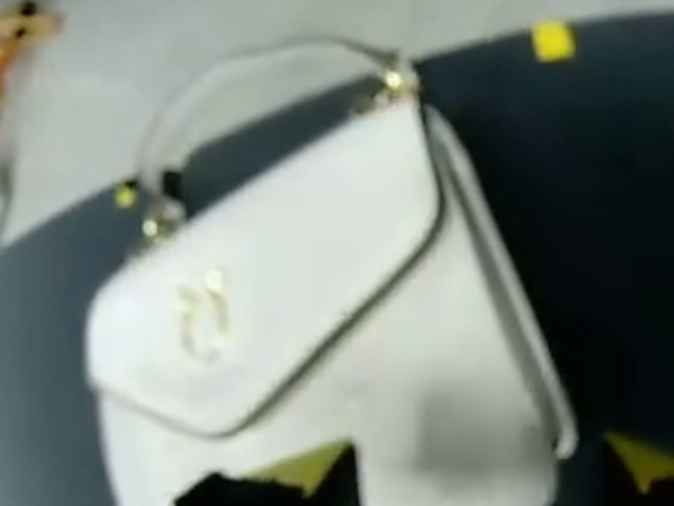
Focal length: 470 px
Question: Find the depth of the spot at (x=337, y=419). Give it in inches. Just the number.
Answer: 5.3

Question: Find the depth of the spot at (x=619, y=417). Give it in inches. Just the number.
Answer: 5.6

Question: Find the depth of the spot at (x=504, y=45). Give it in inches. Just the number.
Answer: 7.0

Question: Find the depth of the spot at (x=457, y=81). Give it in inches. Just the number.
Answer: 7.4

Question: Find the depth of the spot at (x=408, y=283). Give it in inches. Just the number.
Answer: 5.0

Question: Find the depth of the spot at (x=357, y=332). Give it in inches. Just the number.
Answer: 5.3

